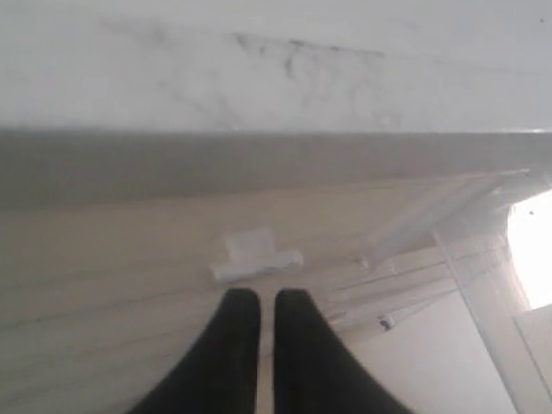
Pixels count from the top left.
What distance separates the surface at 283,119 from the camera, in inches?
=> 3.5 inches
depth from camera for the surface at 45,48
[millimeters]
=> 68 millimeters
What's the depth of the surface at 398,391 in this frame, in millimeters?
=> 427 millimeters
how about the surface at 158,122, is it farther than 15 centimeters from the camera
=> No
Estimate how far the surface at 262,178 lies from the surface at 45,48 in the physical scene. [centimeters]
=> 3.7 centimeters
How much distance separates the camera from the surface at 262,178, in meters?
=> 0.096 meters
